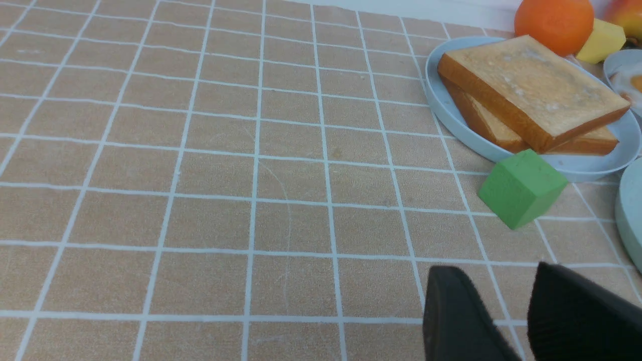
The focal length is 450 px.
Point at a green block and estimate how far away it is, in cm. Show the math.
Location: (521, 187)
Edge pixels: (497, 216), (544, 160)
Size in the image = sqrt((544 - 497)^2 + (216 - 160)^2) = 73 px
Physical size ≈ 4.8 cm
Depth = focal length * physical size / size in the image = 450 * 4.8 / 73 = 29.6 cm
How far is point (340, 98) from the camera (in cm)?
37.2
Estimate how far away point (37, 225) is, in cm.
24.1
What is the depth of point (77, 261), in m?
0.23
